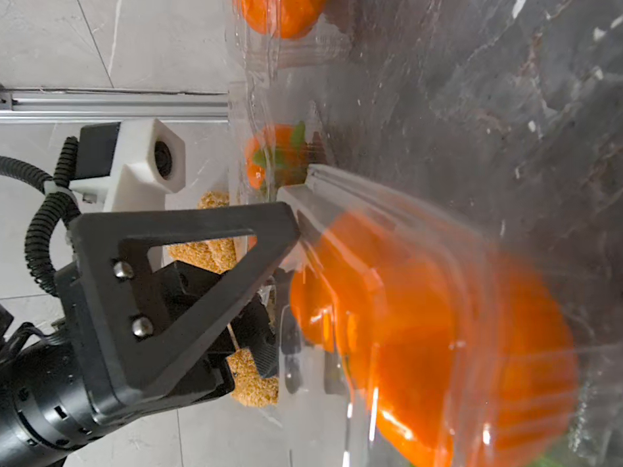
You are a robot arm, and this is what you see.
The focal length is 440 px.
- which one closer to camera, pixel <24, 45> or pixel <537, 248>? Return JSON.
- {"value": "pixel <537, 248>"}
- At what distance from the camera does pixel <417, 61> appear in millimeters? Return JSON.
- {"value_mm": 225}
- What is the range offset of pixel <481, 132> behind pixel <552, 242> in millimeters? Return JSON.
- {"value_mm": 35}
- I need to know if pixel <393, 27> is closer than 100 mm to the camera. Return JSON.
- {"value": false}
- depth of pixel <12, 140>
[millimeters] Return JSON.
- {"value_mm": 761}
